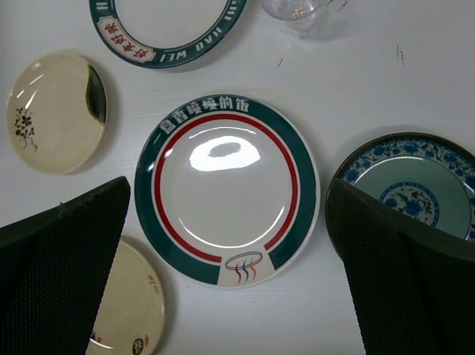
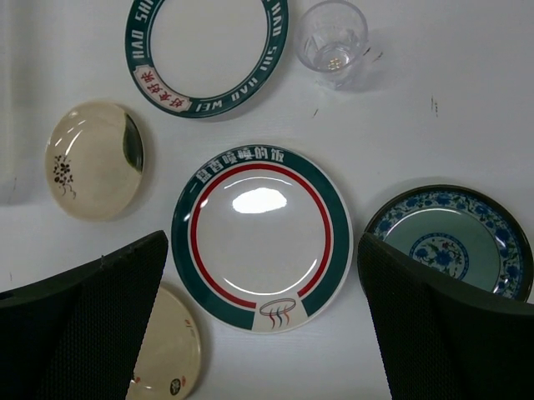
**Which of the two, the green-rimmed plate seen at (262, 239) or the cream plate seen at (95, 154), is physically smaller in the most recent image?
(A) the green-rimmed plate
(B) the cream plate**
B

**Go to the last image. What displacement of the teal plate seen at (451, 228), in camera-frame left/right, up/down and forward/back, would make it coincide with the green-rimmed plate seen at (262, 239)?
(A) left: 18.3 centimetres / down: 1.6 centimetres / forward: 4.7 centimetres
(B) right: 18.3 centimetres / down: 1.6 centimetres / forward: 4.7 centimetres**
A

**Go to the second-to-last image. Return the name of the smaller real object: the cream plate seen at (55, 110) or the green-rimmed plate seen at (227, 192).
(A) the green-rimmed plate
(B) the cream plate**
B

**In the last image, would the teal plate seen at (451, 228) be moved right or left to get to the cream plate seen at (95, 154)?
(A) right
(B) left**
B

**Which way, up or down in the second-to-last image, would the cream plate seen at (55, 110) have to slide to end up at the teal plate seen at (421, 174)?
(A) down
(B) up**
A

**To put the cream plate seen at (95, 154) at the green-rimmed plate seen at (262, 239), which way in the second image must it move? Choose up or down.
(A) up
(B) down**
B

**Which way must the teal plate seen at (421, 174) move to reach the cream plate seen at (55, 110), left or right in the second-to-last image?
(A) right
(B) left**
B

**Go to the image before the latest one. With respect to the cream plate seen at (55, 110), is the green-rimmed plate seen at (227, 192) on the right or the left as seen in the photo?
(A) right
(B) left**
A

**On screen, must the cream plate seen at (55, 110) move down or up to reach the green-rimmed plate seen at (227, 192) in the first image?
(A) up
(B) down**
B

